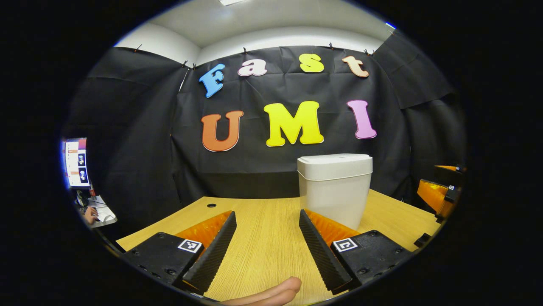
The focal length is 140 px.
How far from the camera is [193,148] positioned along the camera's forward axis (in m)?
0.753

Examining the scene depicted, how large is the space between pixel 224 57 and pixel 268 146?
958mm

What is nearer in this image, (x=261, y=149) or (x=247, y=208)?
(x=247, y=208)

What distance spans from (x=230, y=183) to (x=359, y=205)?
64.8 centimetres

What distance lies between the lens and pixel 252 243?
32.0cm

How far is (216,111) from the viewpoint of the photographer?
0.775 m

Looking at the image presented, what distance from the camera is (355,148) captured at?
0.691m

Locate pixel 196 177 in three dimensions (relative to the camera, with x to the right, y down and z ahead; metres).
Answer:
(-0.467, 0.147, 0.752)

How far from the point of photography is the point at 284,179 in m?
0.694

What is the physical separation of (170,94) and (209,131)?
0.496 m

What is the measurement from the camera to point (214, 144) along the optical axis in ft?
2.493

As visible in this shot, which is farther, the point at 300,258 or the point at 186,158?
the point at 186,158

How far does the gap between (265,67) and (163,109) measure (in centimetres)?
79.1

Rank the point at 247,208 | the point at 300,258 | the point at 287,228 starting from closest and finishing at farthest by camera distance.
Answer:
the point at 300,258, the point at 287,228, the point at 247,208

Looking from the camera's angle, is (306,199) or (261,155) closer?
(306,199)

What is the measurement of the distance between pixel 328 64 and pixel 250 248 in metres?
1.303

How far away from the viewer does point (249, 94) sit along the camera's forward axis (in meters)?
0.775

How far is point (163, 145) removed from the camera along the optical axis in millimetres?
678

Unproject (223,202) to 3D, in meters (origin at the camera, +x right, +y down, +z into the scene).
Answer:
(-0.250, 0.272, 0.652)

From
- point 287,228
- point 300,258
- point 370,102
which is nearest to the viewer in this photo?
point 300,258

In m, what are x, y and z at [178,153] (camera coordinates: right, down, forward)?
(-0.606, -0.027, 0.749)

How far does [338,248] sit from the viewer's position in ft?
0.198

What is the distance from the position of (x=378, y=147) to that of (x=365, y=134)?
0.146 metres
